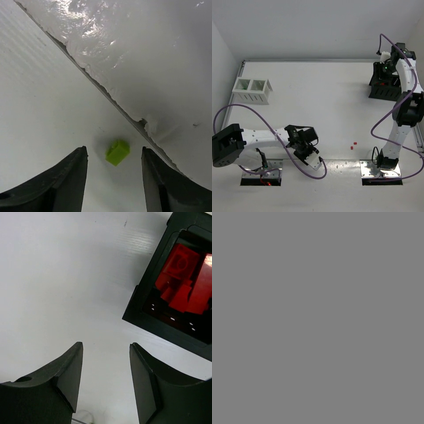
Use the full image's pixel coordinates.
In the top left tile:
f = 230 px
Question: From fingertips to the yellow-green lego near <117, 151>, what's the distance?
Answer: 0.4 inches

